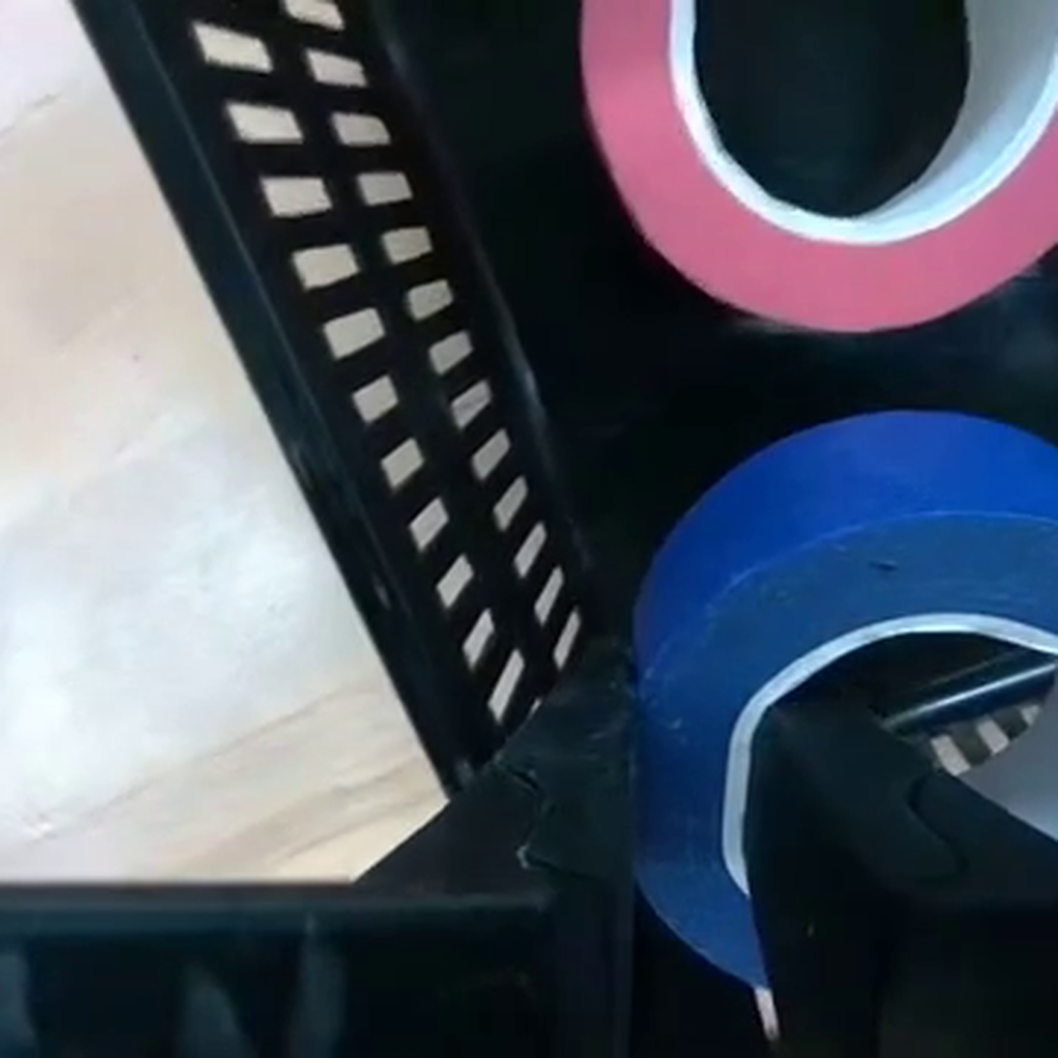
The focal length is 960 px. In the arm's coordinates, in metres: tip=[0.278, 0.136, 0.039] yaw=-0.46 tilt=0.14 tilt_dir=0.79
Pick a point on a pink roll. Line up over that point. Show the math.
Pink roll: at (815, 227)
Going straight down, the gripper lands at: (679, 705)
Gap right in the picture: about 0.015 m
Gap up in the picture: about 0.053 m
Picture right, in the arm's axes = (cos(yaw), sin(yaw)) = (cos(-0.46), sin(-0.46)) = (0.896, -0.444)
Picture up, in the arm's axes = (-sin(yaw), cos(yaw)) = (0.444, 0.896)
Move = gap right * picture right + gap up * picture up = 0.015 * (0.896, -0.444) + 0.053 * (0.444, 0.896) = (0.037, 0.041) m
Goal = tip + move = (0.278, 0.136) + (0.037, 0.041) = (0.315, 0.177) m
Distance to move = sqrt(0.037^2 + 0.041^2) = 0.055 m
Lined up before the move (within 0.02 m)? 0.055 >= 0.02, so no
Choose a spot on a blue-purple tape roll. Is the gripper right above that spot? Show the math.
Blue-purple tape roll: at (938, 559)
Going straight down, the gripper lands at: (679, 705)
Gap right in the picture: about 0.018 m
Gap up in the picture: about 0.022 m
Picture right, in the arm's axes = (cos(yaw), sin(yaw)) = (cos(-0.46), sin(-0.46)) = (0.896, -0.444)
Picture up, in the arm's axes = (-sin(yaw), cos(yaw)) = (0.444, 0.896)
Move = gap right * picture right + gap up * picture up = 0.018 * (0.896, -0.444) + 0.022 * (0.444, 0.896) = (0.026, 0.012) m
Goal = tip + move = (0.278, 0.136) + (0.026, 0.012) = (0.304, 0.148) m
Distance to move = sqrt(0.026^2 + 0.012^2) = 0.029 m
Lined up (within 0.02 m)? 0.029 >= 0.02, so no
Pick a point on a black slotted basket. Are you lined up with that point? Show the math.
Black slotted basket: at (383, 501)
Going straight down, the gripper lands at: (679, 705)
Gap right in the picture: about -0.031 m
Gap up in the picture: about 0.026 m
Picture right, in the arm's axes = (cos(yaw), sin(yaw)) = (cos(-0.46), sin(-0.46)) = (0.896, -0.444)
Picture up, in the arm's axes = (-sin(yaw), cos(yaw)) = (0.444, 0.896)
Move = gap right * picture right + gap up * picture up = -0.031 * (0.896, -0.444) + 0.026 * (0.444, 0.896) = (-0.016, 0.037) m
Goal = tip + move = (0.278, 0.136) + (-0.016, 0.037) = (0.262, 0.173) m
Distance to move = sqrt((-0.016)^2 + 0.037^2) = 0.040 m
Lined up (within 0.02 m)? 0.040 >= 0.02, so no
